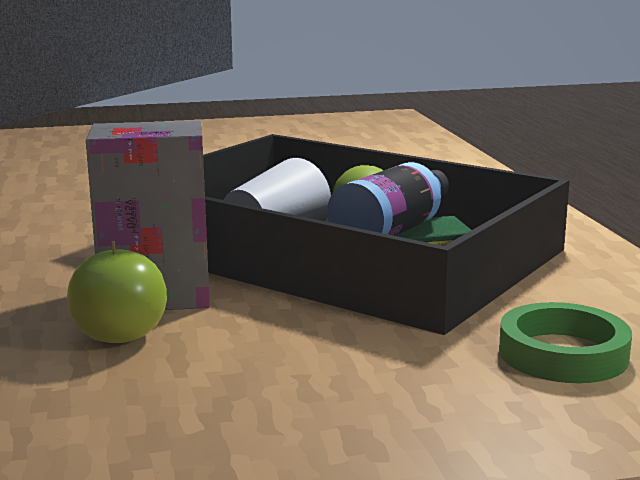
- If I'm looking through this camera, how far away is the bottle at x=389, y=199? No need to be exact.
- Depth: 90 centimeters.
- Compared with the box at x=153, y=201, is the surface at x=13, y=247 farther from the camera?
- yes
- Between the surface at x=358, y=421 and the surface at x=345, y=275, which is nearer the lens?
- The surface at x=358, y=421, it seems.
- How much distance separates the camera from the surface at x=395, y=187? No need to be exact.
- Depth: 91 centimeters.
